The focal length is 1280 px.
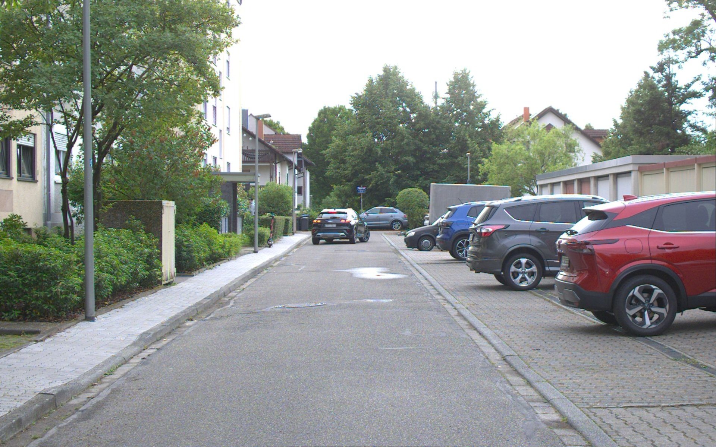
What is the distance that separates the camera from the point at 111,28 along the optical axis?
19.0 metres

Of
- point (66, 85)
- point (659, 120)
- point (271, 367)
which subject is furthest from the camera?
point (659, 120)

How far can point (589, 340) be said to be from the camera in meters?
14.3

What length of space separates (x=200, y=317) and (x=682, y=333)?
672 cm

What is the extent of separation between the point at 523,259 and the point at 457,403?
13.4 metres

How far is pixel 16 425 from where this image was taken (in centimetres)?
860

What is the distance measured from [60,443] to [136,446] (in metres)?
0.58

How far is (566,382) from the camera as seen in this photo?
430 inches

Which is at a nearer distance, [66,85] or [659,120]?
[66,85]

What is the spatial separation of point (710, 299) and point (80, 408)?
7.87 meters

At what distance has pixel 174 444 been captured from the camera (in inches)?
321

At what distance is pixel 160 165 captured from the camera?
28254 millimetres

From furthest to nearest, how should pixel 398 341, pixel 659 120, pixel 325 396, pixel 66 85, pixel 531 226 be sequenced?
pixel 659 120 → pixel 531 226 → pixel 66 85 → pixel 398 341 → pixel 325 396

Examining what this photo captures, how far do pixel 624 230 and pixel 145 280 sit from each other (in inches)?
334

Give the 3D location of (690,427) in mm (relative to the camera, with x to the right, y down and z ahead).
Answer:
(2275, 1405, 8670)

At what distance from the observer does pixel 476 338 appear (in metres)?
14.6

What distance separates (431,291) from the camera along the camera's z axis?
872 inches

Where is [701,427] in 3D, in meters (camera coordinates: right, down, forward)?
(2.32, 1.39, 8.57)

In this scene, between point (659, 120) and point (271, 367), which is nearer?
point (271, 367)

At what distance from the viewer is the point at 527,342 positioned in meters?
14.0

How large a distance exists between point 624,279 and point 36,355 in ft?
21.5

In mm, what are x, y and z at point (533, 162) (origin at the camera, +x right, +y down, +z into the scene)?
(9943, -3115, 71549)

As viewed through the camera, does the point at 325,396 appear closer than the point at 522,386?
Yes
